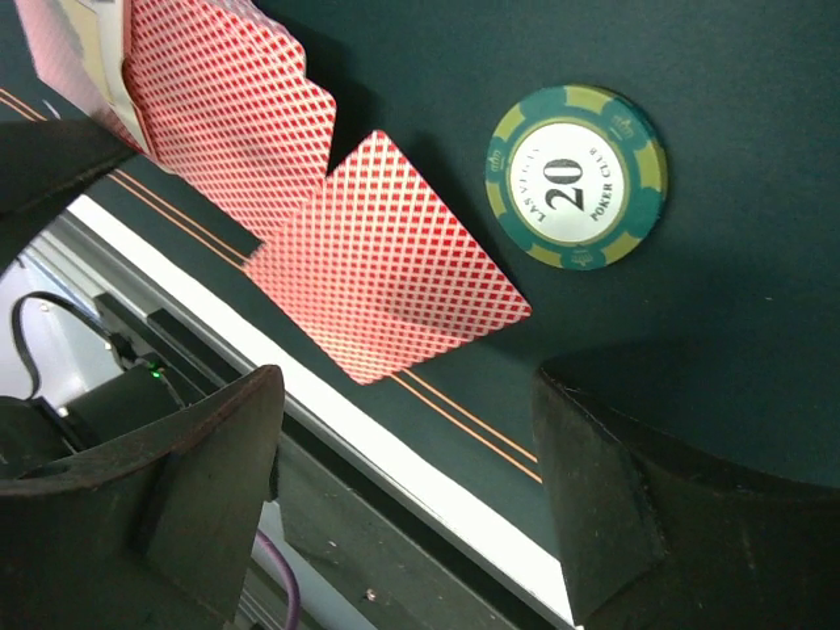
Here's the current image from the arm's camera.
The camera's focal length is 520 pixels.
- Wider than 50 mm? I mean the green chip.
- No
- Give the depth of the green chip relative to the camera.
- The depth is 108 mm.
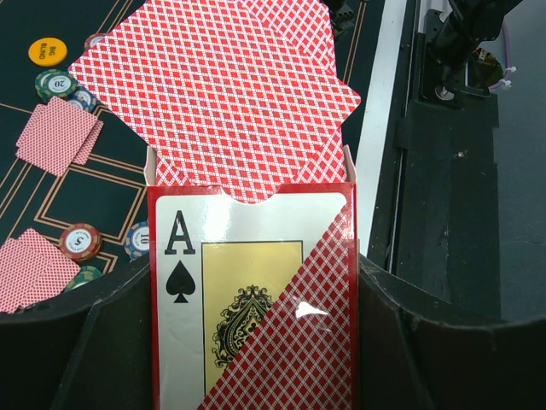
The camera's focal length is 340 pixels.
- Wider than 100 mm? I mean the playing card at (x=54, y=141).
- No
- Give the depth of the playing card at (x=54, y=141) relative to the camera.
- The depth is 412 mm.
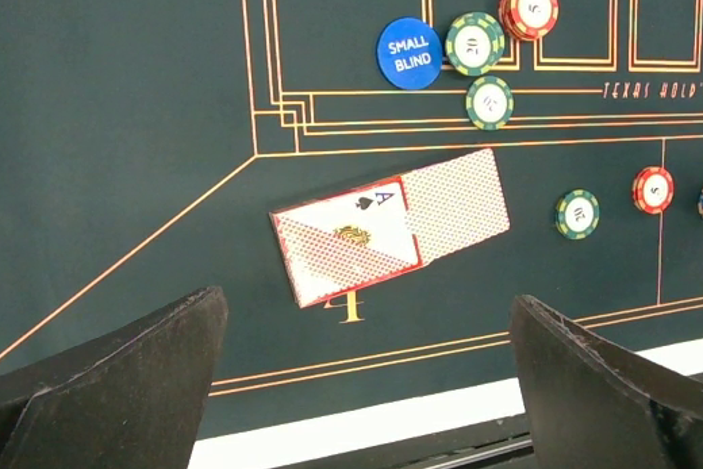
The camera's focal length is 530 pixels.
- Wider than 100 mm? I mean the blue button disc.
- No
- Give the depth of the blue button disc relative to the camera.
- The depth is 367 mm.
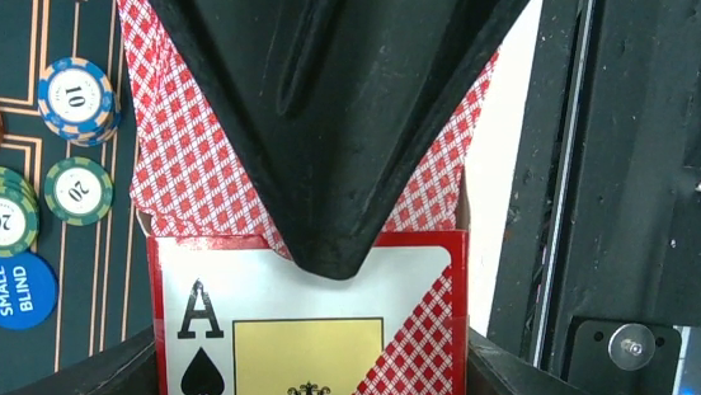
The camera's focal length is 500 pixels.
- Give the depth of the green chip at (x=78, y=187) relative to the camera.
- The depth is 290 mm.
